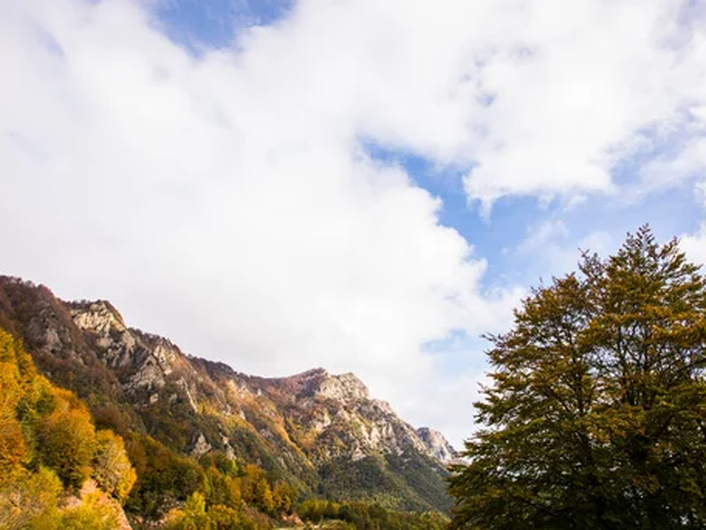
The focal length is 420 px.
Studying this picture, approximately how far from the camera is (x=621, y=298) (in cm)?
1383

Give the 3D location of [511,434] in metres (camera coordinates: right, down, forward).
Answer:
(4.96, 5.27, 12.56)

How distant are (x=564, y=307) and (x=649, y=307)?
3.08 meters

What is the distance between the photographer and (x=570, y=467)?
12415mm

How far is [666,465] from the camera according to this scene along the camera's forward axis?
11128 mm

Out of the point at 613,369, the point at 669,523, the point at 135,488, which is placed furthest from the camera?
the point at 135,488

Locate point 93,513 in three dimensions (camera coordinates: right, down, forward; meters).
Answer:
(-22.84, 22.24, 39.69)

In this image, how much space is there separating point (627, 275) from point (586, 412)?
17.3 feet

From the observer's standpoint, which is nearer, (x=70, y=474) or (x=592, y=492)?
(x=592, y=492)

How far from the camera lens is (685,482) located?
10.2m

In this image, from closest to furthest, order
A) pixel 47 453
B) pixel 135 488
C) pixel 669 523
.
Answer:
pixel 669 523 → pixel 47 453 → pixel 135 488

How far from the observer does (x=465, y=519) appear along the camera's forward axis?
13532 mm

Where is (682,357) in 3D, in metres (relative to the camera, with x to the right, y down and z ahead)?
(10.41, 2.92, 12.31)

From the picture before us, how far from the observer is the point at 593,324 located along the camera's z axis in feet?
42.6

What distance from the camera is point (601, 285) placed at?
14566 millimetres

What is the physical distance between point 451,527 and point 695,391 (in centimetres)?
872

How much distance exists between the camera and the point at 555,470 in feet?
41.6

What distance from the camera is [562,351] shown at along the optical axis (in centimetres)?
1393

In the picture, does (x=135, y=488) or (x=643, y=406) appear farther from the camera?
(x=135, y=488)

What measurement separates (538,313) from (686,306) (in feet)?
15.6

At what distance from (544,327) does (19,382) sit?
3097 inches

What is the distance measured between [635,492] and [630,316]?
5.17 metres

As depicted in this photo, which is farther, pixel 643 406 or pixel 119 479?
pixel 119 479
